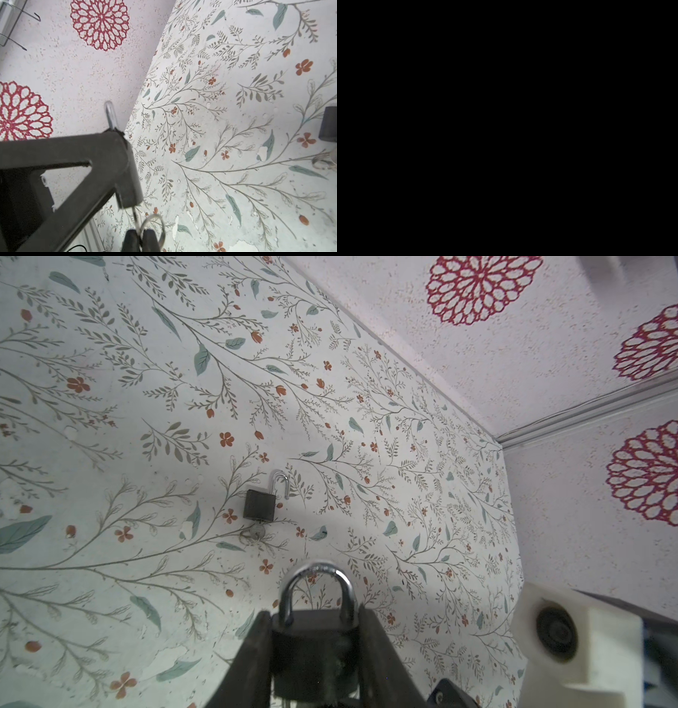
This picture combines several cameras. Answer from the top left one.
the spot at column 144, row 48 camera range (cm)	63
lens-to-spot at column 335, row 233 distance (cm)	17
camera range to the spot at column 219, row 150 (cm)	28
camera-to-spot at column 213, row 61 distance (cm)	36
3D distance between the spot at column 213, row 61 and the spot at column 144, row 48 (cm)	34
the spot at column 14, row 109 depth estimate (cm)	45
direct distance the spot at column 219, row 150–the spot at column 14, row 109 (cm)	50
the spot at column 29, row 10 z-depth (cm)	44
